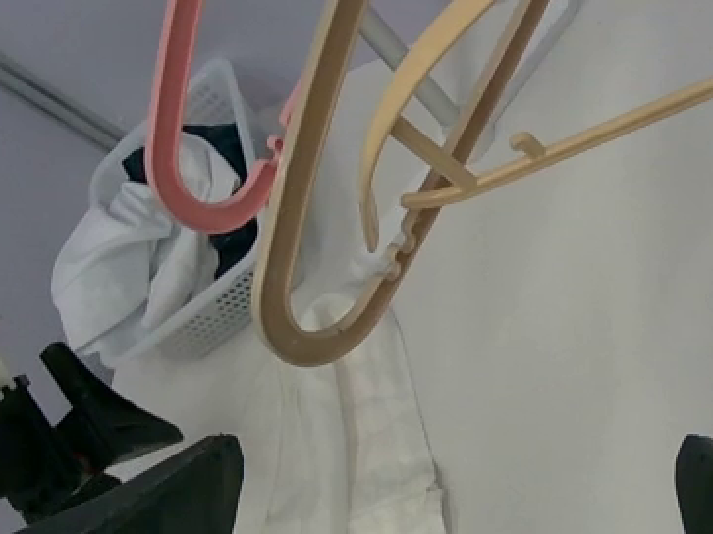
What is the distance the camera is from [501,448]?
2.108 ft

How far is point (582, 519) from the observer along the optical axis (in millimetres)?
570

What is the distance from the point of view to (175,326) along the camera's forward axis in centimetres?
84.7

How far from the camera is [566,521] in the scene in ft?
1.894

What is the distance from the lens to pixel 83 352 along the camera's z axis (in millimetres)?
912

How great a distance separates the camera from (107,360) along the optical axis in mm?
895

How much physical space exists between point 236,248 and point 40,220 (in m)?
0.349

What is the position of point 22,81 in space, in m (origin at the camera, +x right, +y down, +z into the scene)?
(-0.425, -0.235, 1.087)

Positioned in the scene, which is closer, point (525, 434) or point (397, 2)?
point (525, 434)

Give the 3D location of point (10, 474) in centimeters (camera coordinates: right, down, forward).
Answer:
(-23.4, 14.2, 54.6)

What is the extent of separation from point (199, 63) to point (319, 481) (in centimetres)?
57.4

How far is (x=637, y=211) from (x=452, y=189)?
1.268ft

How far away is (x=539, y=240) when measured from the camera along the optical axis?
713 millimetres

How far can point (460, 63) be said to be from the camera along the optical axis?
0.886 meters

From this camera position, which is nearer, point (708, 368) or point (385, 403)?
point (708, 368)

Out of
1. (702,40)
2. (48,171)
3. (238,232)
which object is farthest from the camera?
(48,171)

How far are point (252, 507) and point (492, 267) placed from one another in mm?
347

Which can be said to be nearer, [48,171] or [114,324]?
[114,324]

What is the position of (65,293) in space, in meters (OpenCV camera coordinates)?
(-0.322, 0.033, 0.913)

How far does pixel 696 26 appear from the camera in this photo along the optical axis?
2.297ft

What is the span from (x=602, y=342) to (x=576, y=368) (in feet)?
0.100

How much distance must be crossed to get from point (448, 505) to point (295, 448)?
0.642 ft

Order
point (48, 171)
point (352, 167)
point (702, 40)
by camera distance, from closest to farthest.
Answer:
point (702, 40)
point (352, 167)
point (48, 171)
